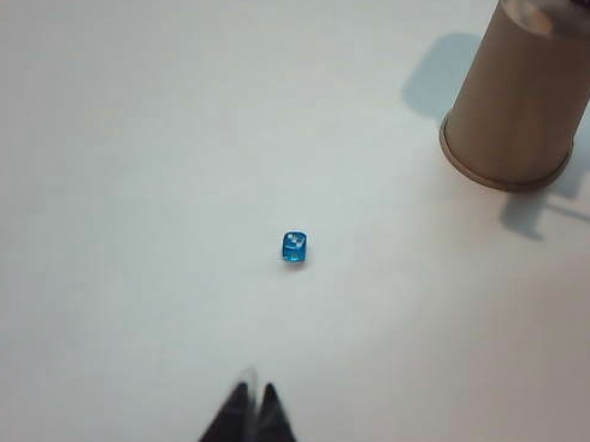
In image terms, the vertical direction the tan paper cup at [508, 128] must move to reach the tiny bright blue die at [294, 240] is down.
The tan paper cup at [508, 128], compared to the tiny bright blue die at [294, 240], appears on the right side in the image.
